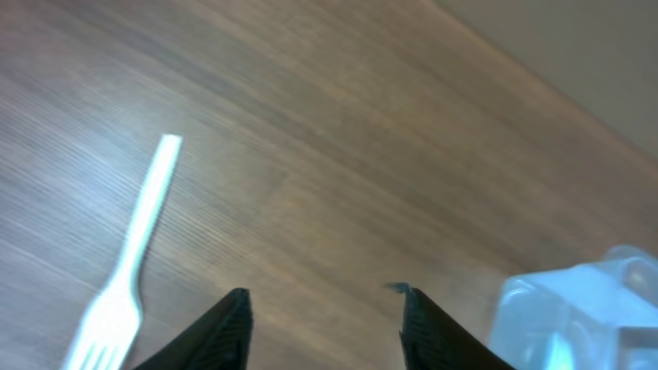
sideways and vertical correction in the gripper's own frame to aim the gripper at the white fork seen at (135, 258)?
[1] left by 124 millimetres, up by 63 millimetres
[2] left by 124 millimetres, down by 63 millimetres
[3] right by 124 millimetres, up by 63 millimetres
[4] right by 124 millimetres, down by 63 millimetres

[2] left by 124 millimetres, down by 63 millimetres

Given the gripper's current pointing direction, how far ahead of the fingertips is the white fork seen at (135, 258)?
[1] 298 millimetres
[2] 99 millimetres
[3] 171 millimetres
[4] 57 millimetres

[2] 99 millimetres

